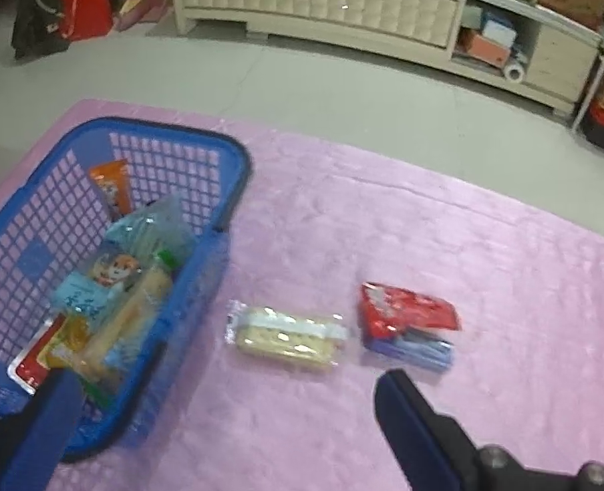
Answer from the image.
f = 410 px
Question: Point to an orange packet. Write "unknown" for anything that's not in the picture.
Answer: (111,188)

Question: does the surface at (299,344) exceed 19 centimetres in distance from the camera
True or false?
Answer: True

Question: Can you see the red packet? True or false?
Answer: True

